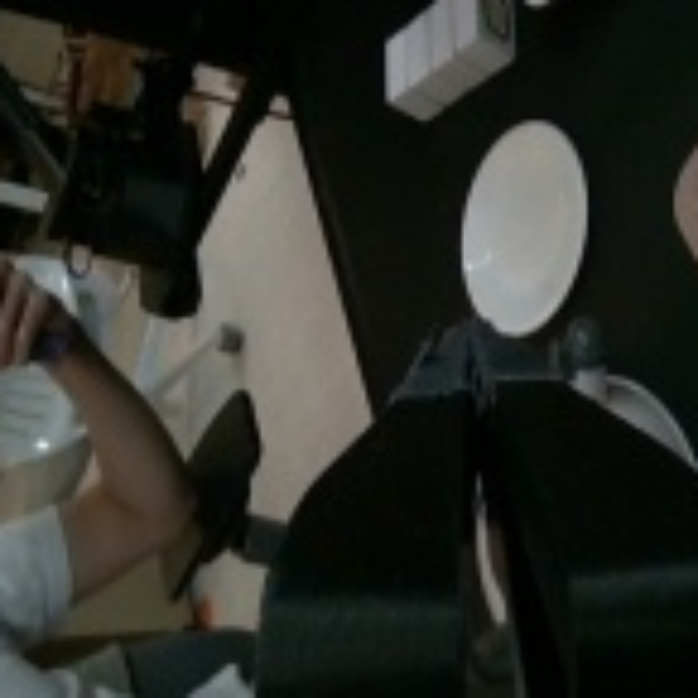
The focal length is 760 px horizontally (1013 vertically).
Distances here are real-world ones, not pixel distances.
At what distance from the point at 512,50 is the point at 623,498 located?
1.444 ft

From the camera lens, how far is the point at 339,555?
80 millimetres

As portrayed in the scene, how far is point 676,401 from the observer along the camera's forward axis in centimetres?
37.1

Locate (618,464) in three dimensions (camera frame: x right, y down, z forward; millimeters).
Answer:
(32, 10, 89)

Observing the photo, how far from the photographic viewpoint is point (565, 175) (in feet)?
1.441

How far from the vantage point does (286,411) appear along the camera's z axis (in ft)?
6.657

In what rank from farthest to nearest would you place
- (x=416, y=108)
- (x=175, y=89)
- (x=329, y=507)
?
(x=175, y=89) → (x=416, y=108) → (x=329, y=507)

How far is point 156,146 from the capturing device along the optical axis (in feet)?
2.412

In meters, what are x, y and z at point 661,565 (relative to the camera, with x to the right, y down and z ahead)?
(0.031, 0.016, 0.072)

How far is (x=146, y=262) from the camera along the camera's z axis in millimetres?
757

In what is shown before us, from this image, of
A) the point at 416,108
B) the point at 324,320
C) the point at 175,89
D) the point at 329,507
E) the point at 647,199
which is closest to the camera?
the point at 329,507

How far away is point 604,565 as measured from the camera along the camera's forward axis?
0.241ft

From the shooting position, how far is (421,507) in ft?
0.283

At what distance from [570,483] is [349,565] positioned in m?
0.027

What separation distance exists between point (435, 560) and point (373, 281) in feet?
1.697

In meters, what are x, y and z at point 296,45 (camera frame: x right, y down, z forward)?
(-0.051, -0.221, 0.730)

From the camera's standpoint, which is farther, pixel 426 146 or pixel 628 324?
pixel 426 146

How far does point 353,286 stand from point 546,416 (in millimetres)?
510

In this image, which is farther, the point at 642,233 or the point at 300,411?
the point at 300,411

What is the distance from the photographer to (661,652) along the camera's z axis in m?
0.070

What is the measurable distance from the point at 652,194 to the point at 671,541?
13.89 inches

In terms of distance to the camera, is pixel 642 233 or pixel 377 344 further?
pixel 377 344

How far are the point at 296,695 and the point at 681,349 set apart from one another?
1.133ft
